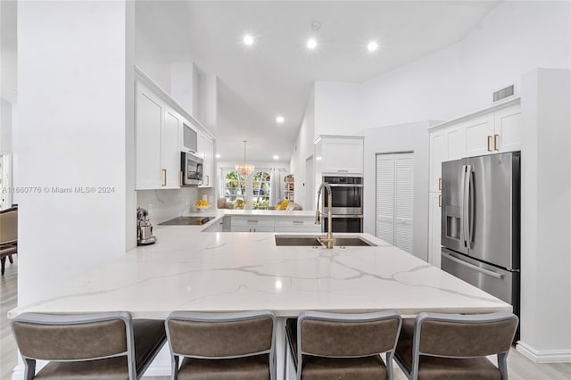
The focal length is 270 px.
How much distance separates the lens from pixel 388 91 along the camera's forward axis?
4586 millimetres

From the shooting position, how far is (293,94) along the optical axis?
572 centimetres

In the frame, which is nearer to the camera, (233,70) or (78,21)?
(78,21)

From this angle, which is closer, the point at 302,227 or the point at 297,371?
the point at 297,371

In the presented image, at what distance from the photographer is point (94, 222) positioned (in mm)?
1771

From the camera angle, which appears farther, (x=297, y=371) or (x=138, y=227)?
(x=138, y=227)

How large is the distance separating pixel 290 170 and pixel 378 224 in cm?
746

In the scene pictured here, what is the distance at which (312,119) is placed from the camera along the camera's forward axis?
17.3ft

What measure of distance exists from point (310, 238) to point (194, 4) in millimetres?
3065

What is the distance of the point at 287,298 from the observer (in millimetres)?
1106

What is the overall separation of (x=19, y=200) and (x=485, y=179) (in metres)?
3.54

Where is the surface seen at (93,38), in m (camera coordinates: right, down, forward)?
(-1.25, -0.98, 1.75)

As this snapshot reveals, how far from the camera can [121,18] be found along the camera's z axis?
5.76 feet

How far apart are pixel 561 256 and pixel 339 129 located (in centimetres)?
353

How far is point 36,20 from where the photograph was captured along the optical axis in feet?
5.64

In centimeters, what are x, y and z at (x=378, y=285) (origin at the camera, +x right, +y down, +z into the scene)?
(44, 45, 127)

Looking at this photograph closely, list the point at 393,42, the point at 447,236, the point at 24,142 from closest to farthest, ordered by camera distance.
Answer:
the point at 24,142
the point at 447,236
the point at 393,42

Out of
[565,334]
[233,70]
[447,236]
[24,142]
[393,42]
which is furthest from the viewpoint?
[233,70]

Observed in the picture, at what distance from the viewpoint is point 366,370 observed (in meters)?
1.02

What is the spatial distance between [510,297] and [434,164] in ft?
5.94

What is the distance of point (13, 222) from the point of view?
397 centimetres

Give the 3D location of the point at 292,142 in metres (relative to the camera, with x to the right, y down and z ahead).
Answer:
(0.24, -1.73, 9.76)

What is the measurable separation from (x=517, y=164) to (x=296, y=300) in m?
2.23
